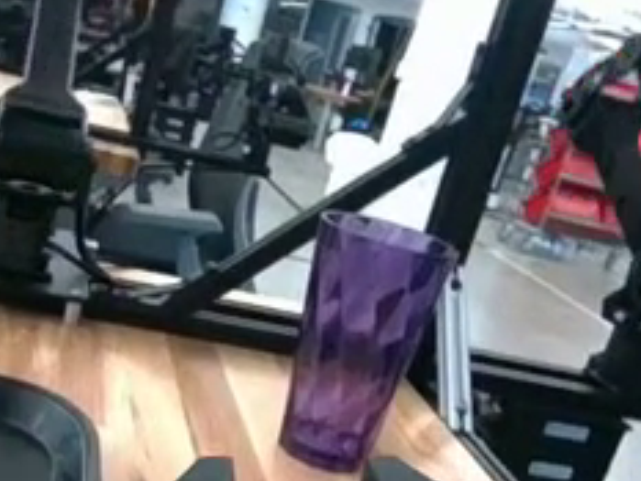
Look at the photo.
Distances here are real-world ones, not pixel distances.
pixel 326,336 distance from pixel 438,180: 27.4cm
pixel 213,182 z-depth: 202.5cm
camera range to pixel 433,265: 56.7cm
